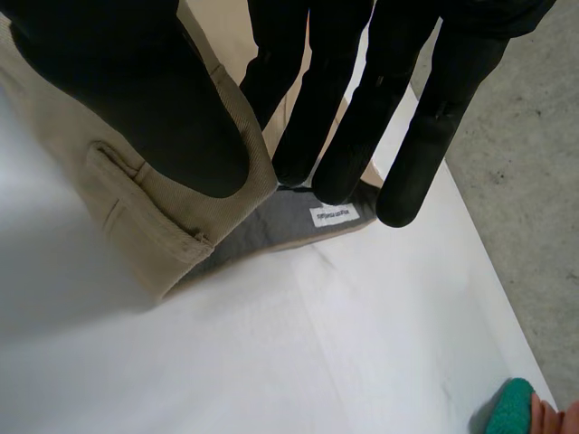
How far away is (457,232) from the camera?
1.898 ft

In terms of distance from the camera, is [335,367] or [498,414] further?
[498,414]

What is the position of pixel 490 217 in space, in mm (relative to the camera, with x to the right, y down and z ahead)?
(382, 6, 661)

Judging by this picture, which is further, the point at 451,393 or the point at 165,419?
the point at 451,393

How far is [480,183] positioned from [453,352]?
0.383m

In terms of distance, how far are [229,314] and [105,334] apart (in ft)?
0.233

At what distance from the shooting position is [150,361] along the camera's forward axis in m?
0.175

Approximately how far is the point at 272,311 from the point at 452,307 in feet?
1.006

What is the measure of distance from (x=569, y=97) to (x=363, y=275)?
51.6 centimetres

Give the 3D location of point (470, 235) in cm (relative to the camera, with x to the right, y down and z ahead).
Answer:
(32.7, 3.8, 62.9)

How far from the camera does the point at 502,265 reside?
25.87 inches

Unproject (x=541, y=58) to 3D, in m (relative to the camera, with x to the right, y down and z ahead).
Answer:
(0.425, -0.260, 0.588)

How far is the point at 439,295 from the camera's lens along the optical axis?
0.433m

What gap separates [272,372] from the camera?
0.723 ft

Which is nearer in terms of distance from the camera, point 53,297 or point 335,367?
point 53,297

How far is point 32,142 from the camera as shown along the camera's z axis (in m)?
0.178

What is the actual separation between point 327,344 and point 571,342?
0.582 metres

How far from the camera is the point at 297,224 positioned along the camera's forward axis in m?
0.279

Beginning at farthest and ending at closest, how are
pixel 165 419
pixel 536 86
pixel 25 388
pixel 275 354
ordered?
pixel 536 86 → pixel 275 354 → pixel 165 419 → pixel 25 388

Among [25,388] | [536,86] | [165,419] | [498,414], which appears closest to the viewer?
[25,388]

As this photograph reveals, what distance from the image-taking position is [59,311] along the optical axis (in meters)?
0.157

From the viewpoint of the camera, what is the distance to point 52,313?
6.10 inches

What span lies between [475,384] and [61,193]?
1.507ft
